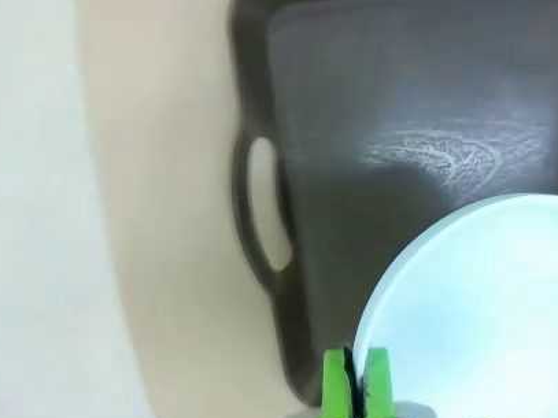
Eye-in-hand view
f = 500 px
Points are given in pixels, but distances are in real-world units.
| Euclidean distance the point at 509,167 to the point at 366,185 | 103 mm. |
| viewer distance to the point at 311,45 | 310 mm. |
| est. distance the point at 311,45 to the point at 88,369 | 286 mm. |
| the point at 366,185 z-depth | 325 mm. |
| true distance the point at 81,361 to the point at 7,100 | 201 mm. |
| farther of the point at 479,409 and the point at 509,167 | The point at 509,167. |
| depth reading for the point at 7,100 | 322 mm. |
